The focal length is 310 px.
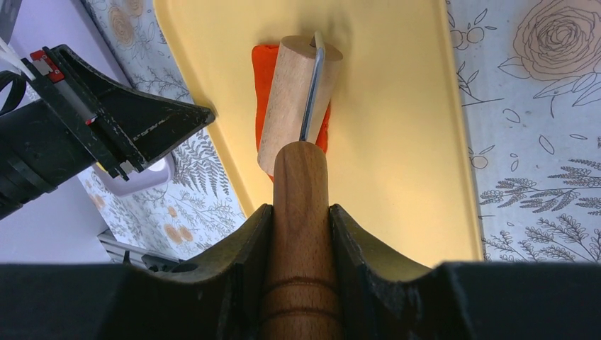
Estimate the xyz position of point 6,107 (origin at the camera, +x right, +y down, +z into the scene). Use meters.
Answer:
(-0.206, -0.046, 0.210)

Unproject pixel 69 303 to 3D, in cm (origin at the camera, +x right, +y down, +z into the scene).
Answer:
(-2.4, 1.4, 3.2)

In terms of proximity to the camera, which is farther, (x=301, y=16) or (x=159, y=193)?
(x=159, y=193)

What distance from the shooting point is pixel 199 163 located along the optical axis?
14.03 inches

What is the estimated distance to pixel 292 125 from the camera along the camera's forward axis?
19.9 cm

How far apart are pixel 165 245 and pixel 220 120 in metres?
0.33

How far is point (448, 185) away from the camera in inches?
8.23

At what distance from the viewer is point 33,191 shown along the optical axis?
0.21 meters

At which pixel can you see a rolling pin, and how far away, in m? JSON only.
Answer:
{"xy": [287, 106], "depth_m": 0.194}

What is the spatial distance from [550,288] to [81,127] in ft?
0.83

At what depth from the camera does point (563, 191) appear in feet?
0.57

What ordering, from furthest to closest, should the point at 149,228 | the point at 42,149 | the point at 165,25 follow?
the point at 149,228 → the point at 165,25 → the point at 42,149

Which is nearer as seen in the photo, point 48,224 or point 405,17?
point 405,17

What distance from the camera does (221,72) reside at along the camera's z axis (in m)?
0.27

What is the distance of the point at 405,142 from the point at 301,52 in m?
0.09

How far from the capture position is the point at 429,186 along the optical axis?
217 mm

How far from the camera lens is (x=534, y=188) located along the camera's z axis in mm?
182

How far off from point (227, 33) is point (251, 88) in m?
0.05
